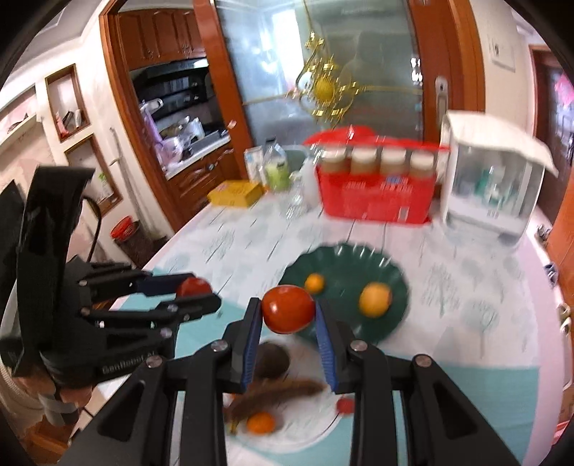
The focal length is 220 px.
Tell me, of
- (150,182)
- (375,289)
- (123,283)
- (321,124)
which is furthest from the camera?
(150,182)

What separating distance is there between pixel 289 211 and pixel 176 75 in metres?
2.142

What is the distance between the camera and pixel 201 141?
1.538 m

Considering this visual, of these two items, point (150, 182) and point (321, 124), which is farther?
point (150, 182)

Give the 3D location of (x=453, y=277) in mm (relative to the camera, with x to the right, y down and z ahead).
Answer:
(347, 64, 359)

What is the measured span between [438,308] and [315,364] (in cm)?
24.6

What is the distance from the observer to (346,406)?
227 mm

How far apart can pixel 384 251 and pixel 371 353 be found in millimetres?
428

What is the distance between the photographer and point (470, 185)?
34.5cm

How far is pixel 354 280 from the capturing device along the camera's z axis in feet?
1.337

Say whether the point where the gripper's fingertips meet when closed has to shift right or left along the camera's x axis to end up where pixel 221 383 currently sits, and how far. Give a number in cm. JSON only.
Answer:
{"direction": "left", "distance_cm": 2.5}

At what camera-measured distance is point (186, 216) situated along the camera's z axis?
1.477 m

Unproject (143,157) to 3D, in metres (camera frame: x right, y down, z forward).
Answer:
(-0.886, -0.546, 1.053)

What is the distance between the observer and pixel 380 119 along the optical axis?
529 millimetres

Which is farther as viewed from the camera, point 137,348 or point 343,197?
point 343,197

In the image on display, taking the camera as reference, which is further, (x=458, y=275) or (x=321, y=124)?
(x=321, y=124)

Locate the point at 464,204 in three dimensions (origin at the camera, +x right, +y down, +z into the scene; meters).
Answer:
(0.387, -0.093, 0.361)

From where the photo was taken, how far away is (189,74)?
5.247 feet

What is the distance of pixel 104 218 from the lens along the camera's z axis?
1.222 meters

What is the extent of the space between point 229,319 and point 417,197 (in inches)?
19.00

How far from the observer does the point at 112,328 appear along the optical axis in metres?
0.087

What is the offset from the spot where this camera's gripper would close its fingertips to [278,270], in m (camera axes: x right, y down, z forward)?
(-0.021, 0.016, 0.346)

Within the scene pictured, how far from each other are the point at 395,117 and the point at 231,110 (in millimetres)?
560

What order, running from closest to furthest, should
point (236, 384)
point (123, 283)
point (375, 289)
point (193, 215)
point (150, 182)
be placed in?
1. point (236, 384)
2. point (123, 283)
3. point (375, 289)
4. point (150, 182)
5. point (193, 215)

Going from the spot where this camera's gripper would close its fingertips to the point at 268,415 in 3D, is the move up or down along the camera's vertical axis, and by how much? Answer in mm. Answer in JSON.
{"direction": "down", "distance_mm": 199}

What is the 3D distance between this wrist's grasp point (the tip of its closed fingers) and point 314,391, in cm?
21.7

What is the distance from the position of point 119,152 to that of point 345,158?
1512 mm
